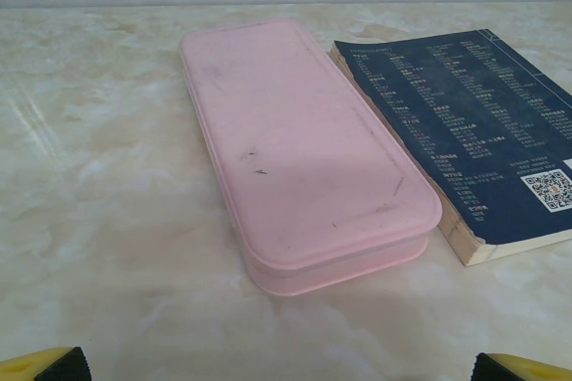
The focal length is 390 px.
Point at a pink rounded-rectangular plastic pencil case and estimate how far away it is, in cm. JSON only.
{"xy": [302, 165], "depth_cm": 18.2}
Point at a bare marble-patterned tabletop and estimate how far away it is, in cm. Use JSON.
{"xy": [84, 205], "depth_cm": 21.0}
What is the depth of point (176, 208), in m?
0.207
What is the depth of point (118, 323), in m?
0.168
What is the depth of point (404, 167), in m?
0.181
